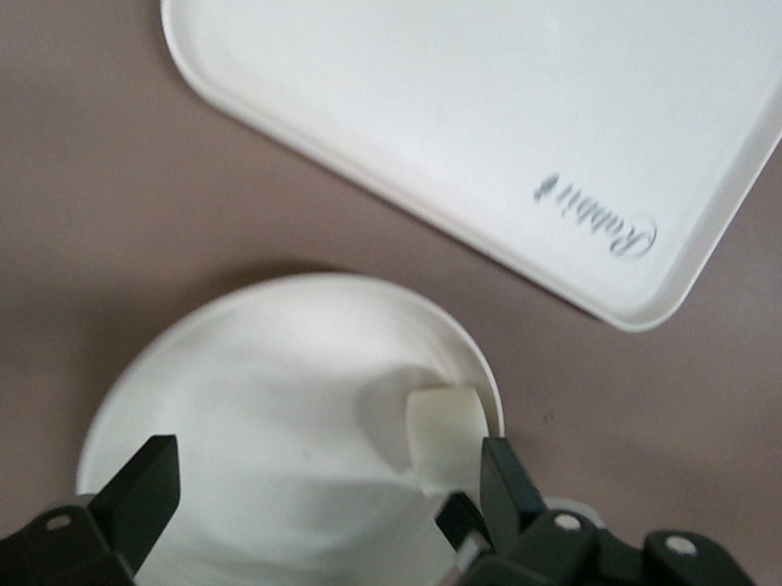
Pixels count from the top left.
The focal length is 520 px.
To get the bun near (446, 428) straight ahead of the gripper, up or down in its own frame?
Down
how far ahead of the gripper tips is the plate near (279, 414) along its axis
8 cm
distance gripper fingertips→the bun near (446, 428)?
10 cm
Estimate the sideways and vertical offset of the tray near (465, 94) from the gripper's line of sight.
Right 6 cm; up 14 cm
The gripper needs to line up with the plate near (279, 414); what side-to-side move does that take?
Left 3 cm
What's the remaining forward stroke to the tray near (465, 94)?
8 cm
